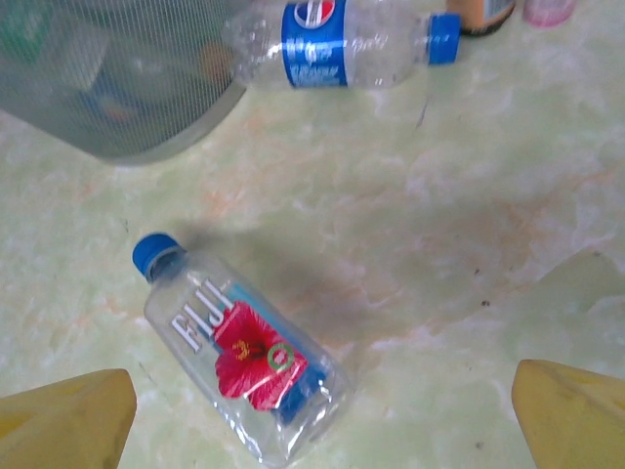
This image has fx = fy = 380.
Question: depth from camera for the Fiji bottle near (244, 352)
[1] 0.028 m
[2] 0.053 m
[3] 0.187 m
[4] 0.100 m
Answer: 3

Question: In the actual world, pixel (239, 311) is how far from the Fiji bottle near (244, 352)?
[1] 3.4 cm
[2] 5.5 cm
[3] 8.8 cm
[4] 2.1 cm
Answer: 4

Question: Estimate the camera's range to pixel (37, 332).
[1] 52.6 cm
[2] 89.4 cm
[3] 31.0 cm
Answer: 3

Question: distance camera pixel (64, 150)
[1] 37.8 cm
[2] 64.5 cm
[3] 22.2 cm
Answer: 1

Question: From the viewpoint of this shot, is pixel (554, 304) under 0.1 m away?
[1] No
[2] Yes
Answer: 1

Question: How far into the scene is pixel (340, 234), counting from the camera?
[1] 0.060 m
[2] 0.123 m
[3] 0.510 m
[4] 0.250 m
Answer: 4

